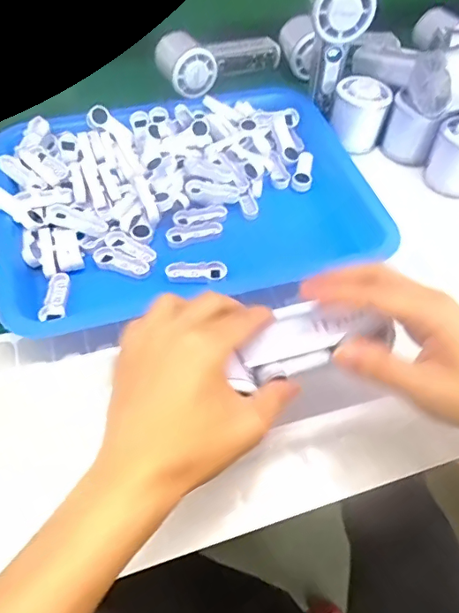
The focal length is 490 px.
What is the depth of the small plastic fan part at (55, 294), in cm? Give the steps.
Edges: (58, 273), (51, 320)
Physical size ≈ 3.8 cm
Apparent size = √((58 − 51)² + (320 − 273)²) = 48 px
Depth = focal length × physical size ÷ apparent size = 490 × 3.8 ÷ 48 = 38.8 cm
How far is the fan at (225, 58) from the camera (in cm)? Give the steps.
Edges: (154, 54), (279, 63)
Physical size ≈ 14.5 cm
Apparent size = √((279 − 154)² + (63 − 54)²) = 125 px
Depth = focal length × physical size ÷ apparent size = 490 × 14.5 ÷ 125 = 56.8 cm
